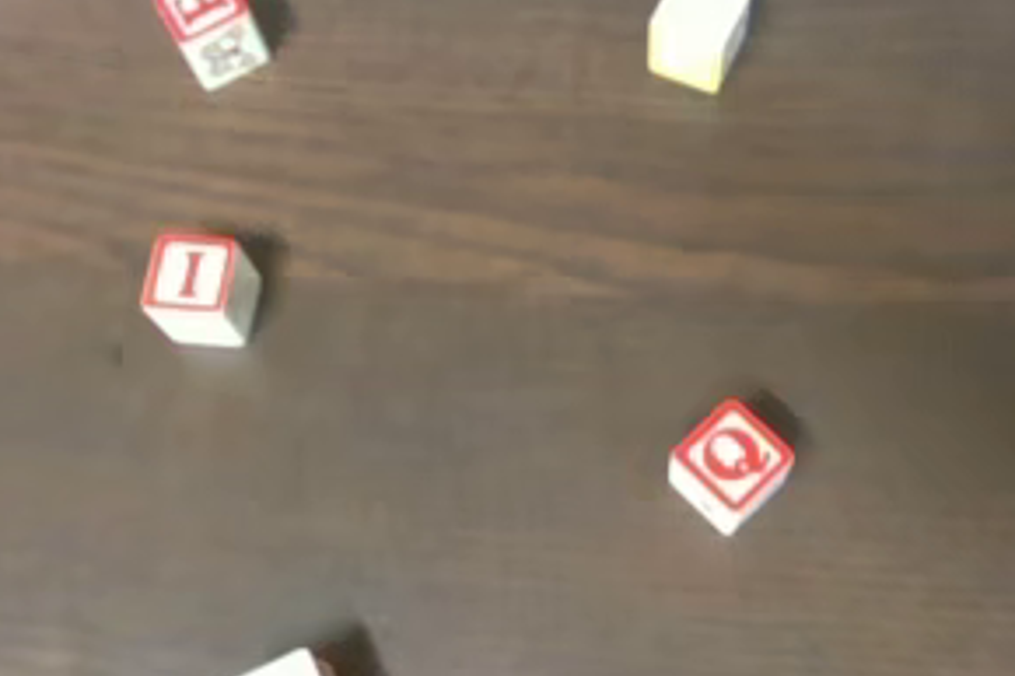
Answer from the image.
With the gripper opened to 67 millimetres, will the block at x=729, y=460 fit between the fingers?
Yes
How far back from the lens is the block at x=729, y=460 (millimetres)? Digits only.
376
